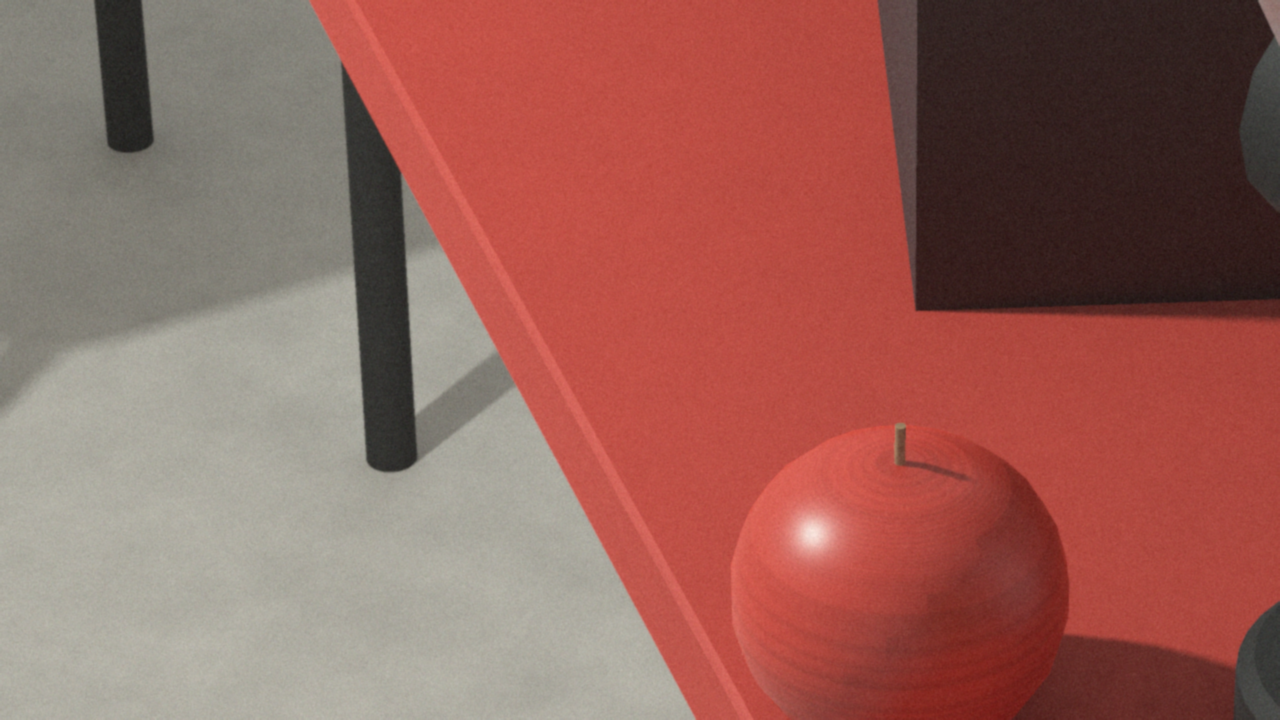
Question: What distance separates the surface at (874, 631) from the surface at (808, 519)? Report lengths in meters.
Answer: 0.03 meters

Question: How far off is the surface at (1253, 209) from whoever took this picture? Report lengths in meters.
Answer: 1.38 meters

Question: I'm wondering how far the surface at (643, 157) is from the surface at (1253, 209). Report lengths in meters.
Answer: 0.18 meters

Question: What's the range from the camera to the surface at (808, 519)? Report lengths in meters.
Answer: 1.20 meters

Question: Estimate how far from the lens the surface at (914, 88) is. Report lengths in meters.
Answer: 1.36 meters

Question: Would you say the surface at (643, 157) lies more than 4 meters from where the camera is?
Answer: Nope

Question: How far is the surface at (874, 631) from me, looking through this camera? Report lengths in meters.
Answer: 1.19 meters

